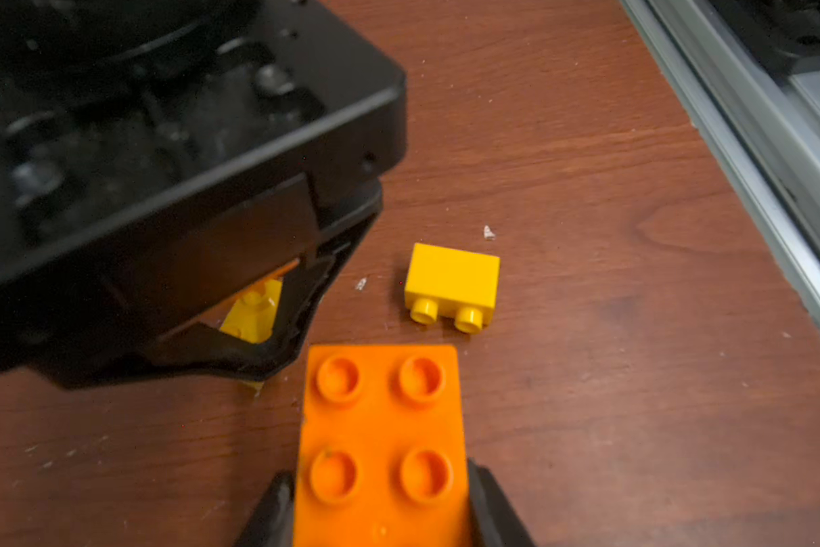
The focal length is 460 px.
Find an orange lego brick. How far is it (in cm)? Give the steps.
Location: (383, 502)
Opposite edges: (296, 482), (467, 482)
Apparent size = 467 - 296 = 171 px
True size ≈ 3.0 cm
Depth = focal length × true size / apparent size = 460 × 3.0 / 171 = 8.1 cm
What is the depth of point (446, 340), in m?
0.164
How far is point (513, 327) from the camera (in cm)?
16.5
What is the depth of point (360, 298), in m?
0.174
